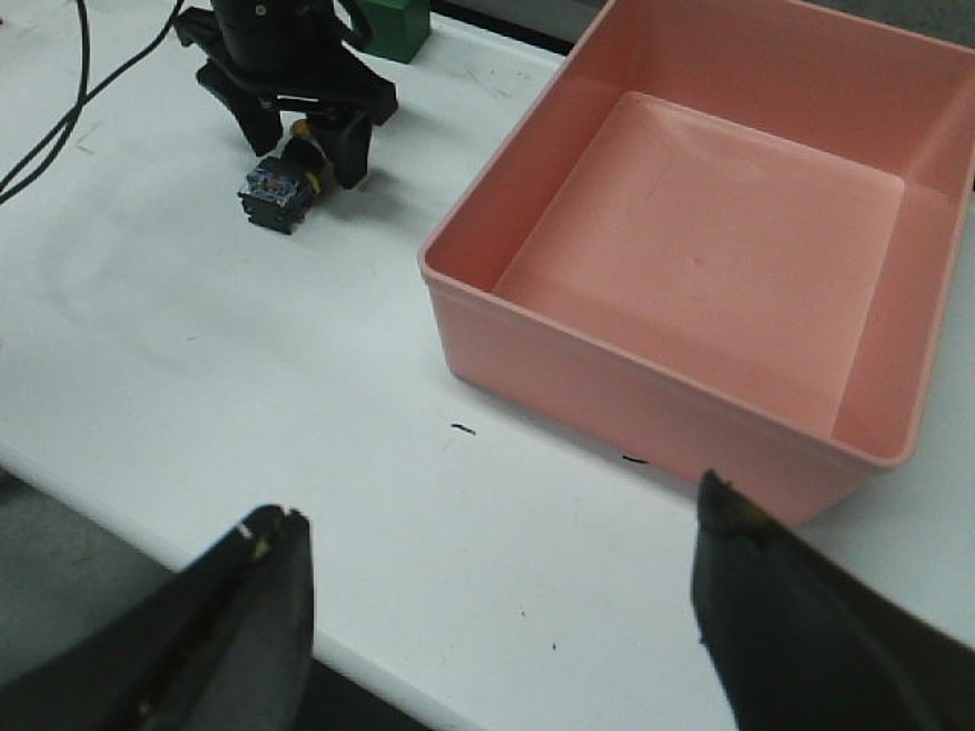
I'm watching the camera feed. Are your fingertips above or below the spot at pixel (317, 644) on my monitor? above
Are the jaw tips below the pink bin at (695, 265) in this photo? yes
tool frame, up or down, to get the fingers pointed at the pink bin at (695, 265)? down
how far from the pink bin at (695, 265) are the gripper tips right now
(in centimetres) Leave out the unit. 41.2
